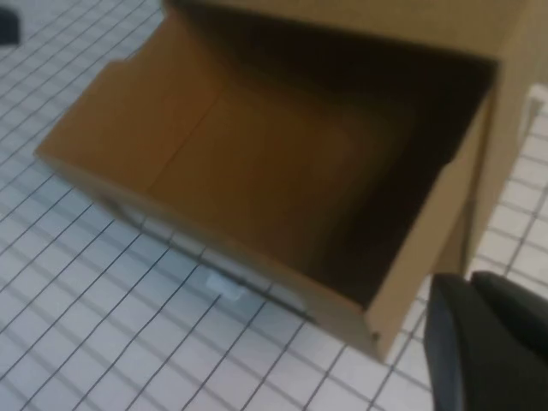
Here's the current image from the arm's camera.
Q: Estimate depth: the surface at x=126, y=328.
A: 551 millimetres
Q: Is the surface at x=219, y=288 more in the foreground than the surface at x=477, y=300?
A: nope
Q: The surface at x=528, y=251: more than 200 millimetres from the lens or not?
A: yep
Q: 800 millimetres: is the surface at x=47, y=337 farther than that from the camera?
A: nope
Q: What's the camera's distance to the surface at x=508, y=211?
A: 549 millimetres
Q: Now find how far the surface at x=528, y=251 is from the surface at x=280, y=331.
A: 267 millimetres
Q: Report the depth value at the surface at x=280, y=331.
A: 517 millimetres
